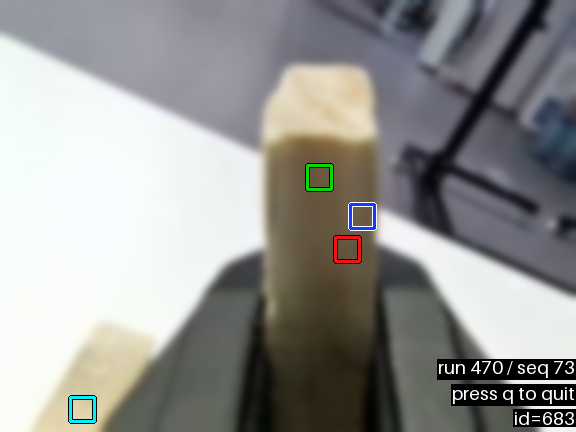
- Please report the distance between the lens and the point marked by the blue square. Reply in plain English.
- 2.5 inches from the camera.
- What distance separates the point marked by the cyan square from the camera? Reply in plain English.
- Roughly 7.8 inches.
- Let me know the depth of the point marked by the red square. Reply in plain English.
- Roughly 2.5 inches from the viewpoint.
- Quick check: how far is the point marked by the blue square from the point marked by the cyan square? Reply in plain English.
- Straight line: 6.7 inches.
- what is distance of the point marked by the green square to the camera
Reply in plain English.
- Somewhere near 2.4 inches.
